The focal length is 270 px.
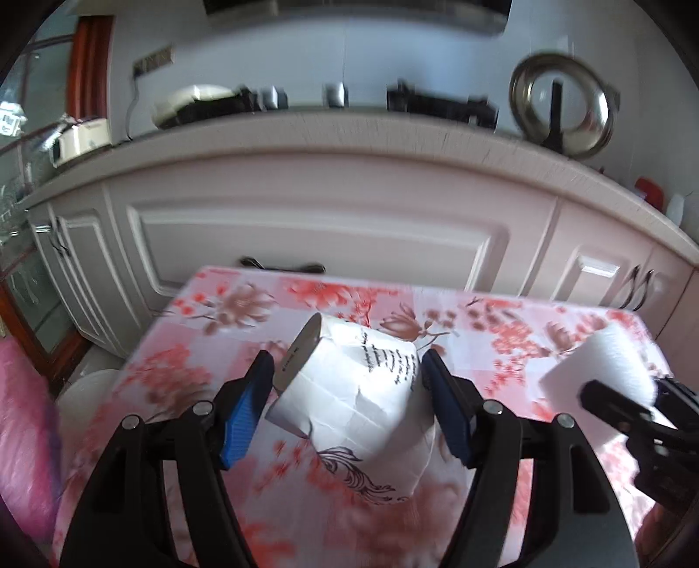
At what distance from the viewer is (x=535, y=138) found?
0.48 m

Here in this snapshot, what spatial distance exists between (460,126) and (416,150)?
0.06 m

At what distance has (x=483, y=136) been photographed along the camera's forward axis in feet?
0.71

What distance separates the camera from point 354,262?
36.0 centimetres

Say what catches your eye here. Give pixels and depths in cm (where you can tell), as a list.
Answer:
- paper roll [607,372]
- crumpled white paper cup [350,393]: 8.5 cm

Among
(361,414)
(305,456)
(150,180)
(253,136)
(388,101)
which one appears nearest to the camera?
(361,414)

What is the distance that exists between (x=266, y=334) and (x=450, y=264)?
0.24 metres

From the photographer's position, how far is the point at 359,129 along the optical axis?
0.23 metres

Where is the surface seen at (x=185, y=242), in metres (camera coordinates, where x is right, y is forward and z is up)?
(-0.265, 0.377, 0.073)

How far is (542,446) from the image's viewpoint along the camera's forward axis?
0.06m

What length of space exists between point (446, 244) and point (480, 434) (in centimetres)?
28.9

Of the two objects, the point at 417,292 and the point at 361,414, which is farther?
the point at 417,292

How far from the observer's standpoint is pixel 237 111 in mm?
420

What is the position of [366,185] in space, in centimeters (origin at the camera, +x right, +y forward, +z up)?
(2.0, 29.2, 11.6)

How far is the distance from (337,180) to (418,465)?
0.28 m

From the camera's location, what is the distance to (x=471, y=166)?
24.5cm

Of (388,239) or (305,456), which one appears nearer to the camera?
(305,456)

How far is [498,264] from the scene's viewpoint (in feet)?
1.08
